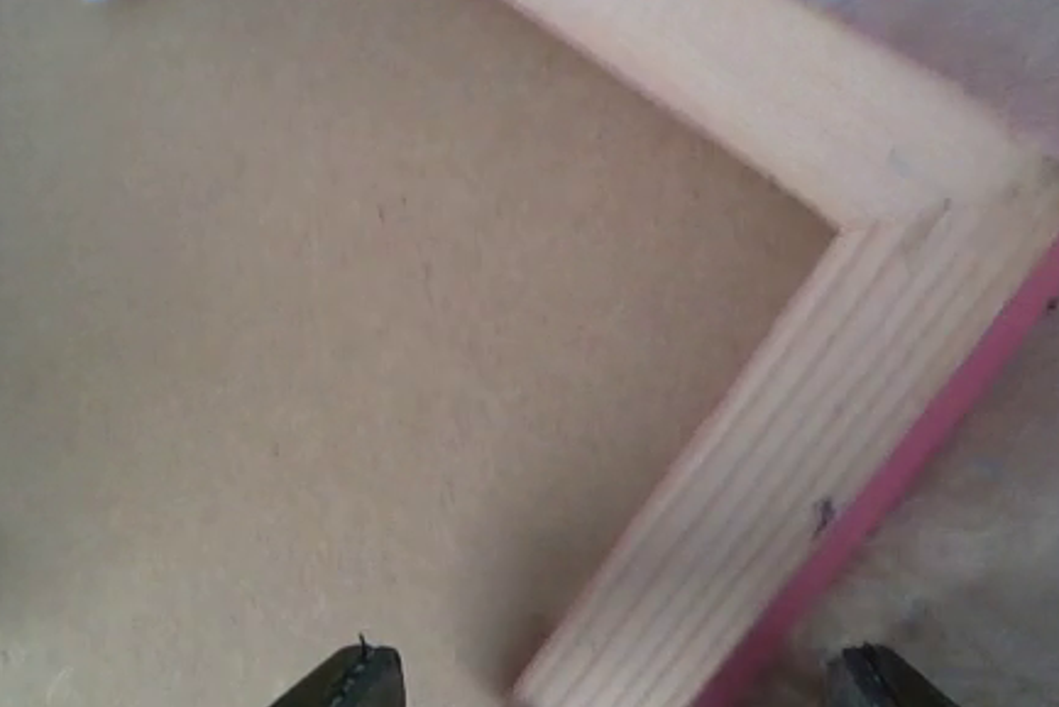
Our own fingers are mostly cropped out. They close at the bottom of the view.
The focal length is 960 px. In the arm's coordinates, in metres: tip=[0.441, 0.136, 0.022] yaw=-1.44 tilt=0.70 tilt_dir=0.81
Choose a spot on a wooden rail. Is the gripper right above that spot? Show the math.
Wooden rail: pixel (759, 497)
Going straight down, the gripper lands at: (629, 697)
Error right in the picture ≈ 0.014 m
Error up in the picture ≈ 0.020 m
Picture right, in the arm's axes = (cos(yaw), sin(yaw)) = (cos(-1.44), sin(-1.44)) = (0.130, -0.991)
Picture up, in the arm's axes = (-sin(yaw), cos(yaw)) = (0.991, 0.130)
Move = error right × picture right + error up × picture up = 0.014 × (0.130, -0.991) + 0.020 × (0.991, 0.130) = (0.022, -0.011) m
New position = tip + move = (0.441, 0.136) + (0.022, -0.011) = (0.463, 0.125) m
Length of the move = √(0.022² + (-0.011)²) = 0.025 m
Lined up (within 0.02 m)? 0.025 ≥ 0.02, so no
